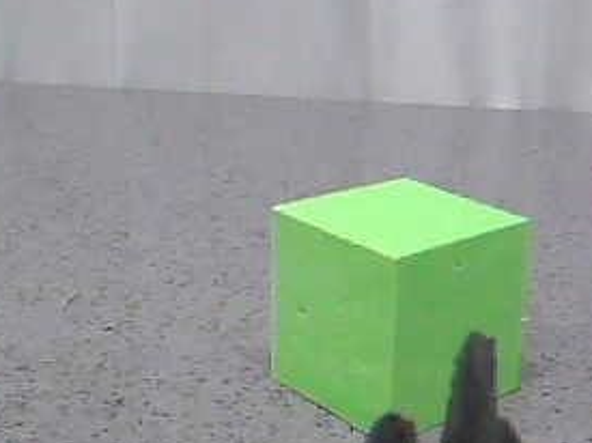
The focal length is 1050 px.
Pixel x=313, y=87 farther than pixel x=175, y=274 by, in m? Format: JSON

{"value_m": 0.343}

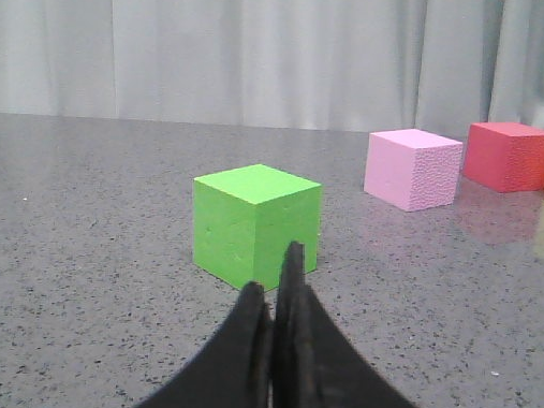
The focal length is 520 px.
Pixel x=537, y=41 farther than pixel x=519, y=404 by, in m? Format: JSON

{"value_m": 0.518}

